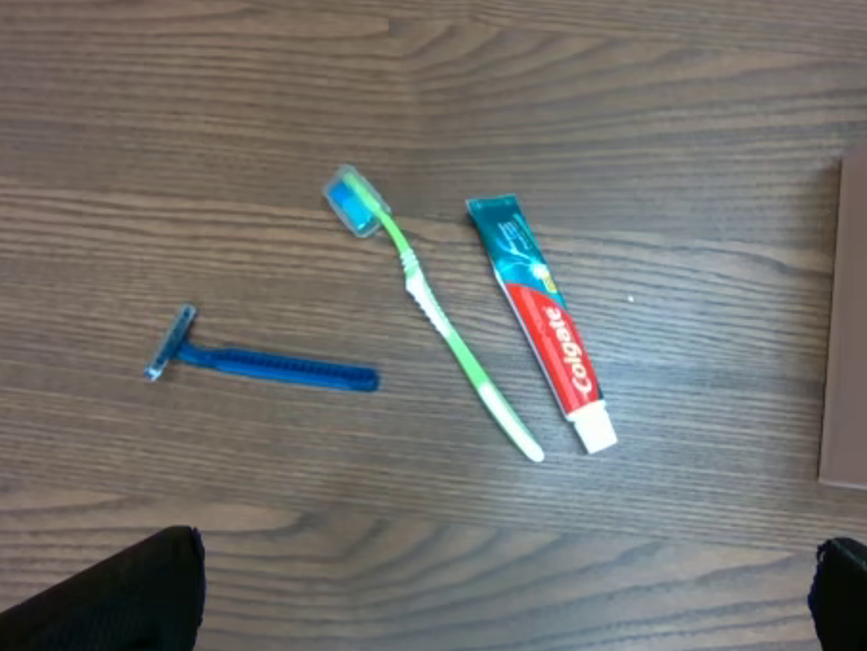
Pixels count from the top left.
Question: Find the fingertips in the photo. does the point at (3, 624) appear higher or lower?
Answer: lower

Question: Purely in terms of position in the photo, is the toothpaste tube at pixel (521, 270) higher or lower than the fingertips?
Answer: higher

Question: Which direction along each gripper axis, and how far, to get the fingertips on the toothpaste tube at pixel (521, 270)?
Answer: 0.2 inches to the right, then 1.5 inches down, then 9.2 inches forward

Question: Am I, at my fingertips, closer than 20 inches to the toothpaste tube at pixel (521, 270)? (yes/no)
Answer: yes

